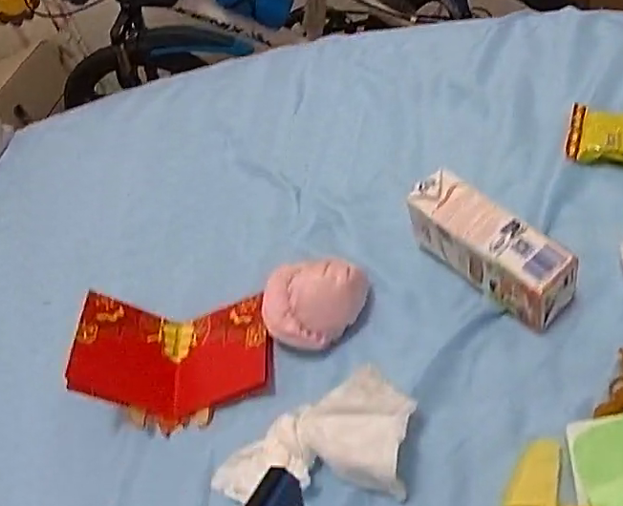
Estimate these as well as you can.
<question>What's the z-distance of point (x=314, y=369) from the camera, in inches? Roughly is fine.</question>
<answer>15</answer>
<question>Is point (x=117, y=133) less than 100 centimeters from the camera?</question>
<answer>yep</answer>
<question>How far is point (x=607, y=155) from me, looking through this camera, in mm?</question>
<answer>422</answer>
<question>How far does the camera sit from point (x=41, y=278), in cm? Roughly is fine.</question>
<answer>58</answer>
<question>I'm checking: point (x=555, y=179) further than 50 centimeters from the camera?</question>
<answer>nope</answer>
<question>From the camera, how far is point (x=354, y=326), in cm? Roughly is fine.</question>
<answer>40</answer>
